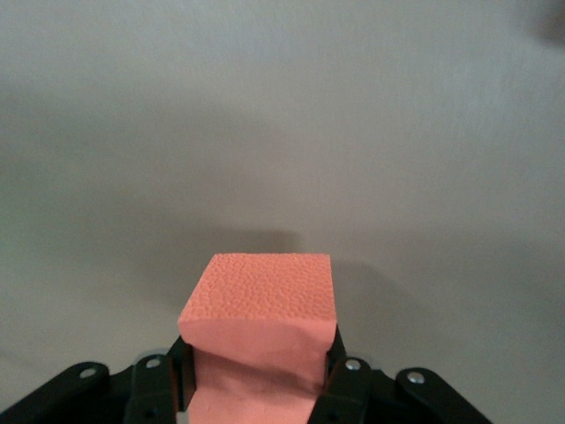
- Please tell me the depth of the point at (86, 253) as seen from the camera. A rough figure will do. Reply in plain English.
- Somewhere near 10 inches.
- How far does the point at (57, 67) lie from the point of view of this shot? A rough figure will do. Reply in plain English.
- I'd estimate 8 inches.
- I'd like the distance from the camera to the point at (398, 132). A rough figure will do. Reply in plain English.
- 8 inches.
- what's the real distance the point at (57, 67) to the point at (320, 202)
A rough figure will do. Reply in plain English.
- Close to 7 inches.
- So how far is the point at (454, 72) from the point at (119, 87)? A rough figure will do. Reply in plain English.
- Just about 8 inches.
